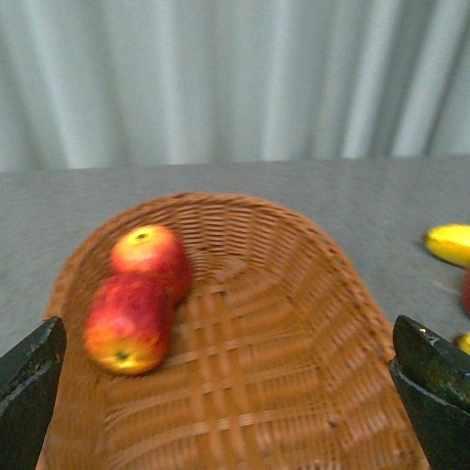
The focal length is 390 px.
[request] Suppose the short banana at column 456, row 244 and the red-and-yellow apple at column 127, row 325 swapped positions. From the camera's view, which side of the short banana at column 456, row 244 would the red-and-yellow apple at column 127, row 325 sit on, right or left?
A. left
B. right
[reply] B.
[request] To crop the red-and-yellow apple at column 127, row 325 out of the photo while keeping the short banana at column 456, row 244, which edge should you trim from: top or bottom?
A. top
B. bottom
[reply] B.
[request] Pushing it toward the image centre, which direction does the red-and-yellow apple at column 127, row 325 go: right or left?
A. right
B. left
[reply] A.
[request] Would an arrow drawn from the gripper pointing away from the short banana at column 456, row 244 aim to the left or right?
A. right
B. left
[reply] B.
